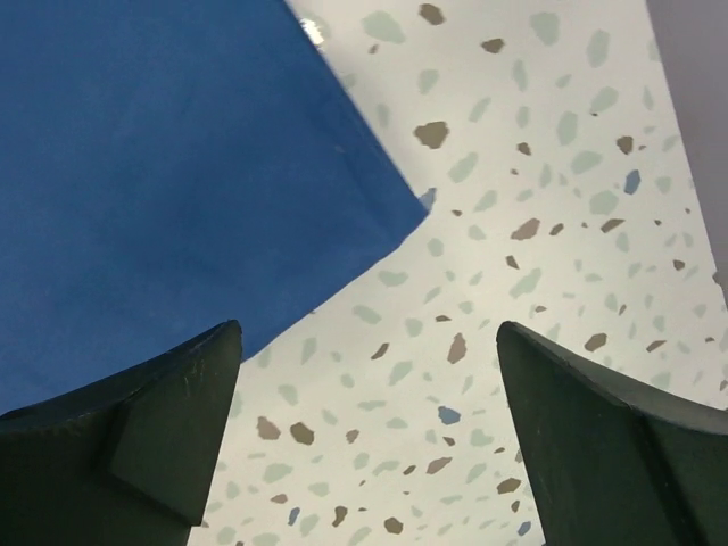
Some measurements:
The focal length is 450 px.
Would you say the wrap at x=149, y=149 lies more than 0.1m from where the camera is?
yes

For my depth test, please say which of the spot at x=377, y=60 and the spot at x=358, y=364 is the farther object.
the spot at x=358, y=364

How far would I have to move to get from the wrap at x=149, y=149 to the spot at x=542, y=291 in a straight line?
0.247m

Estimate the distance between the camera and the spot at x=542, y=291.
0.301m

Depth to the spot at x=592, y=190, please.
0.283m

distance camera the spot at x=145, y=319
0.231m

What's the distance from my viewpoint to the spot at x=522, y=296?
0.298m

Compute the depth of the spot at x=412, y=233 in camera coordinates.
0.262m

